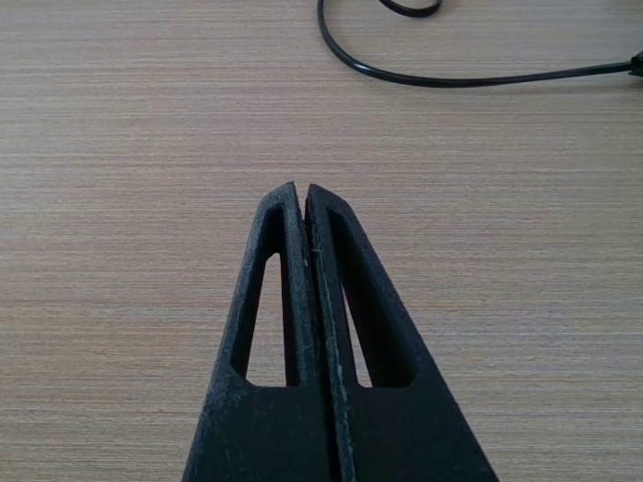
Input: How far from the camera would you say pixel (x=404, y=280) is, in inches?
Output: approx. 9.2 inches
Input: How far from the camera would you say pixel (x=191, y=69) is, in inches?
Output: approx. 11.8 inches
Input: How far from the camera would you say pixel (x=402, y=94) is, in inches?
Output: approx. 11.6 inches
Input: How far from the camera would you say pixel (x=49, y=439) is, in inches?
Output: approx. 7.3 inches
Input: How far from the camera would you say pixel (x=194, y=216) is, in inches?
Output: approx. 9.6 inches
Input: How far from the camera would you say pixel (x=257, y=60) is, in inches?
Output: approx. 12.0 inches
